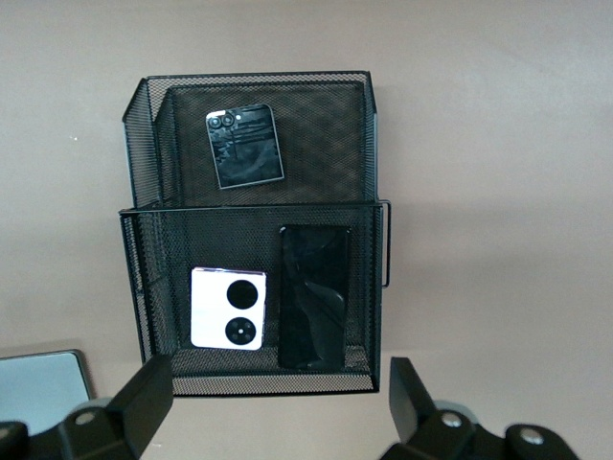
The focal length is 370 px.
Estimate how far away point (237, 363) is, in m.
0.425
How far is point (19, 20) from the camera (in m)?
0.448
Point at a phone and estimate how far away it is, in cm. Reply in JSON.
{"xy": [243, 139], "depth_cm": 40.1}
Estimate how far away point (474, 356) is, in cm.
54.2
